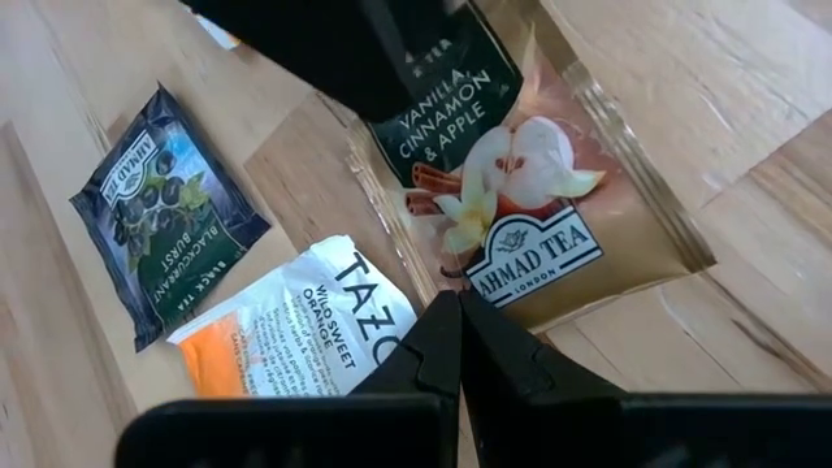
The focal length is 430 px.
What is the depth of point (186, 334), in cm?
13.7
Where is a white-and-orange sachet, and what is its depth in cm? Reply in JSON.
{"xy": [306, 330], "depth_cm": 12.1}
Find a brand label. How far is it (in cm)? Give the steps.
Location: (514, 265)
Opposite edges: (471, 280), (583, 220)
Size in pixels = √((583 - 471)² + (280 - 220)²) = 127 px
Actual size ≈ 3.1 cm
Distance = focal length · actual size / size in pixels = 430 · 3.1 / 127 = 10.5 cm
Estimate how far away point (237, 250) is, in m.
0.138
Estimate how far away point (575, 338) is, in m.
0.102
